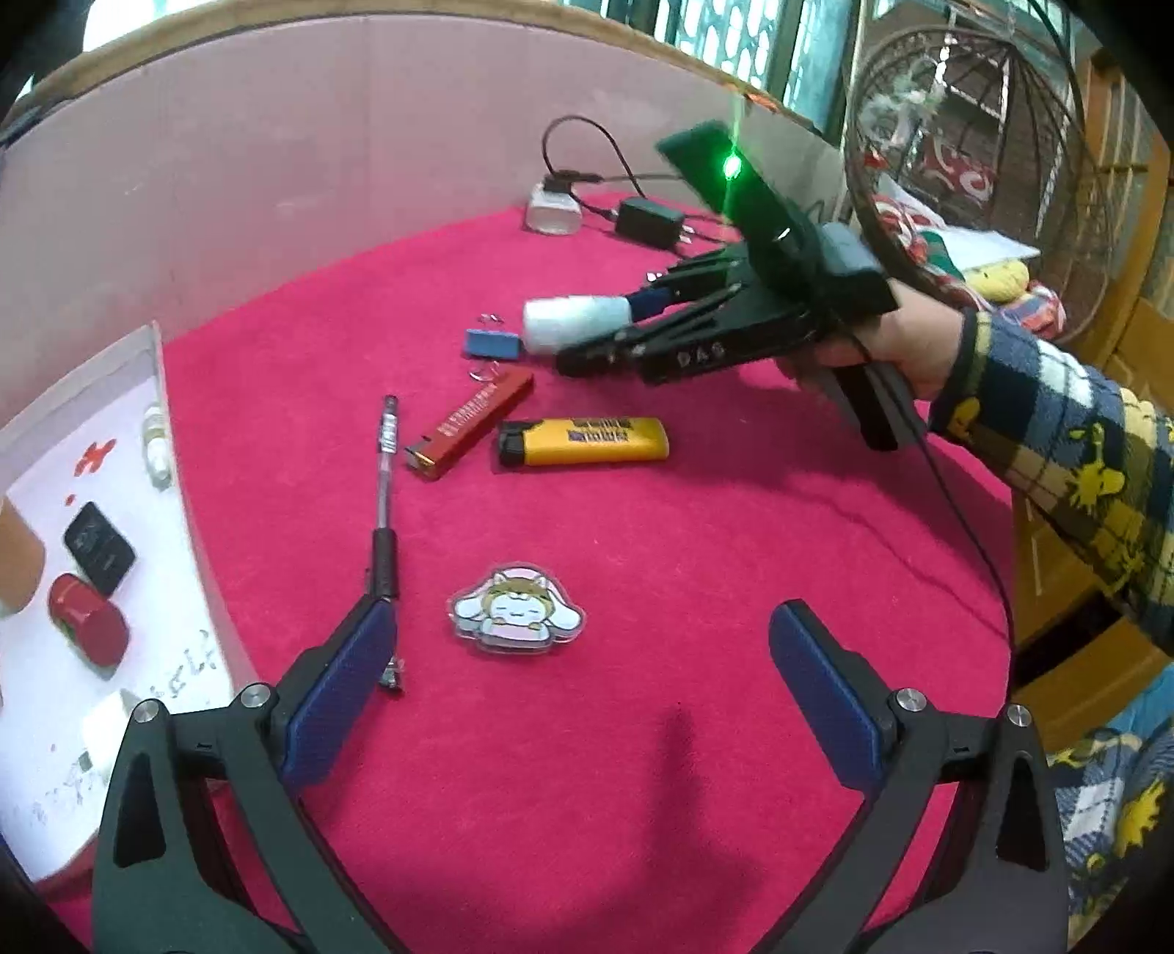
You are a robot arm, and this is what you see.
If the photo is cropped starting at the lower edge, would the yellow lighter be removed before the black plug adapter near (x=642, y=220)?
Answer: Yes.
Scanning upward from the bottom edge of the image, which of the yellow lighter or the black plug adapter do you hit last?
Answer: The black plug adapter.
